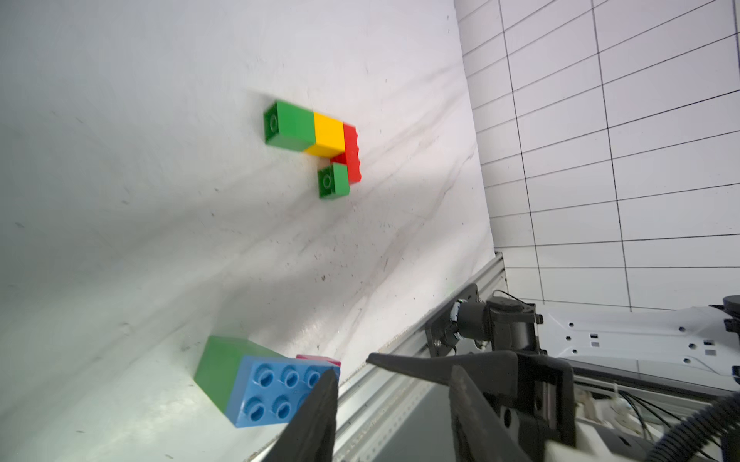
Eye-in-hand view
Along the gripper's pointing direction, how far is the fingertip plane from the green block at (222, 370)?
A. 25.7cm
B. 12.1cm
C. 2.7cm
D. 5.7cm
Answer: D
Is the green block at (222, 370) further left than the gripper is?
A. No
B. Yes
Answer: B
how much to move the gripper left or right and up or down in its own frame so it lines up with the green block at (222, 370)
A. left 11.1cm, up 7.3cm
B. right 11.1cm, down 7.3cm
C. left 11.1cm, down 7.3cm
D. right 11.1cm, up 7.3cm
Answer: C
